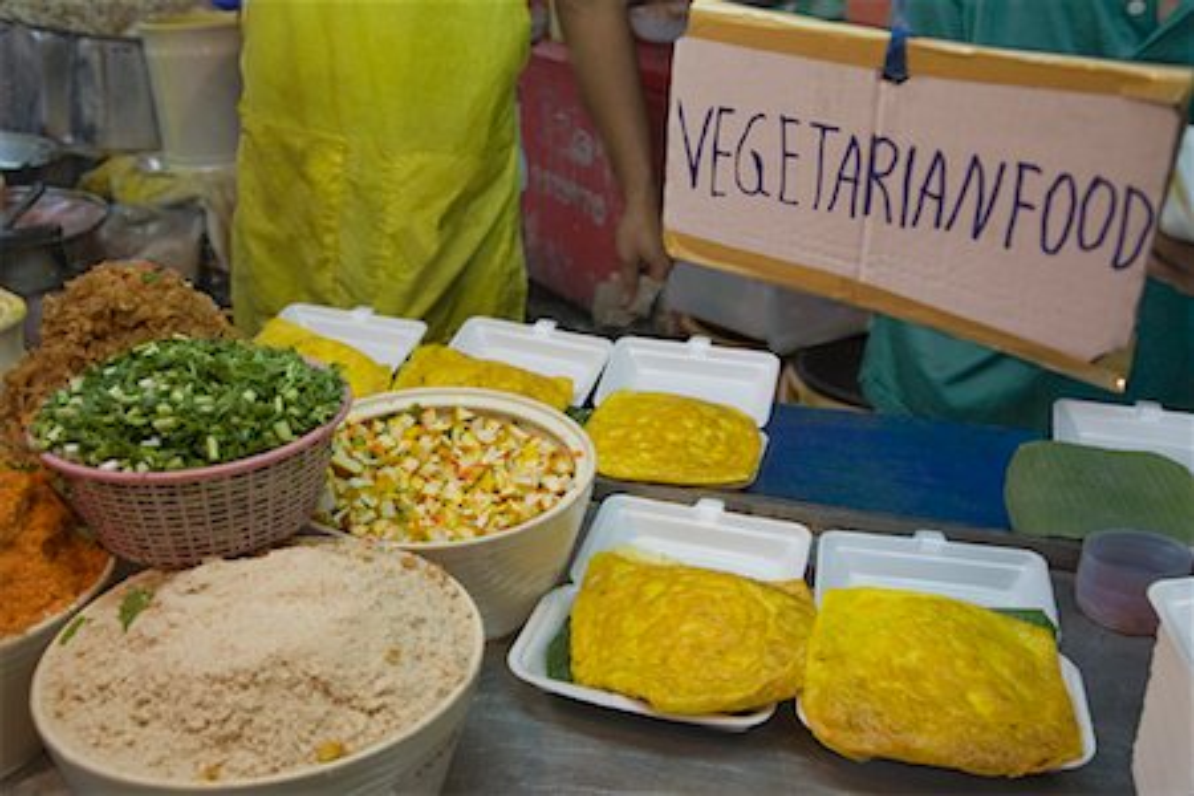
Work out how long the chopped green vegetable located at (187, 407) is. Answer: It's about 20.4 cm long.
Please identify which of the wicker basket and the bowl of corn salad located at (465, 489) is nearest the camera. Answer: The wicker basket, by the look of it.
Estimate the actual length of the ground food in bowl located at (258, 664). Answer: 27.5 cm, roughly.
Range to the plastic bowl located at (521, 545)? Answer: It's about 127.5 cm away.
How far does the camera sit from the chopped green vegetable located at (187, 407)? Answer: About 116.2 cm from the camera.
